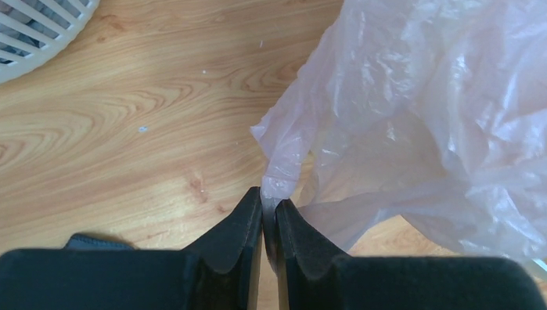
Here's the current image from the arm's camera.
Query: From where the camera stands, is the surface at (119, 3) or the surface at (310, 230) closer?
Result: surface at (310, 230)
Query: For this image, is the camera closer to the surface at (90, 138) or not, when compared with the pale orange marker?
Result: Not in this picture.
